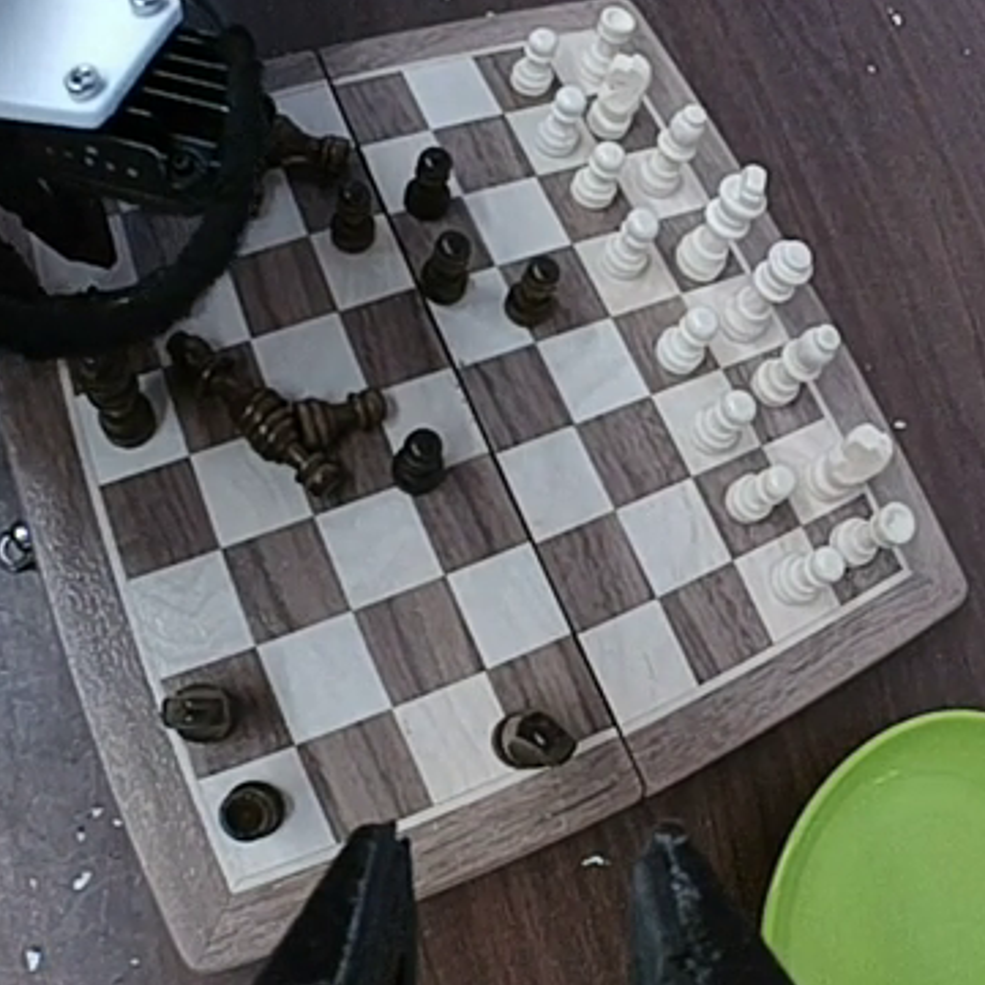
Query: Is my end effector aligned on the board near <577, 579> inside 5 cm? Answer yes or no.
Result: no
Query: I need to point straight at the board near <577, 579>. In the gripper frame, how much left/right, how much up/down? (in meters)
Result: right: 0.019 m, down: 0.083 m
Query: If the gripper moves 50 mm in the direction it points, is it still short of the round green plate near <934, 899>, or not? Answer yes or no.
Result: yes
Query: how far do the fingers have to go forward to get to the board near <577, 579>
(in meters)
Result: 0.164 m
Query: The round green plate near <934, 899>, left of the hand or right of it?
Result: right
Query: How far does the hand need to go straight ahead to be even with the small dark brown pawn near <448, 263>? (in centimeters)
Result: 21.1 cm
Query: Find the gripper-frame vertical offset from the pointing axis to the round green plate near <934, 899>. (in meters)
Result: down: 0.195 m
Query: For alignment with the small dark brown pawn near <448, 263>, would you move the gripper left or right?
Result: left
